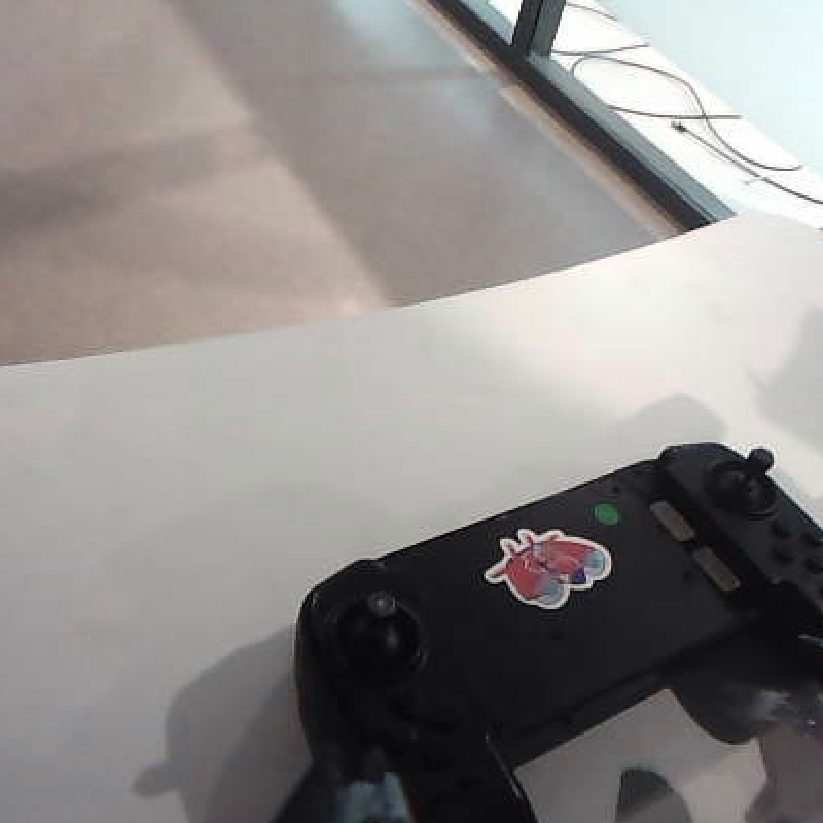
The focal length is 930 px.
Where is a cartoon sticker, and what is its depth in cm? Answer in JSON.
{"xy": [546, 564], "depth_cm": 35.3}
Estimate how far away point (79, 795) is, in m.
0.287
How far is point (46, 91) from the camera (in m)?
1.798
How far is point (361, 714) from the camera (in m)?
0.284
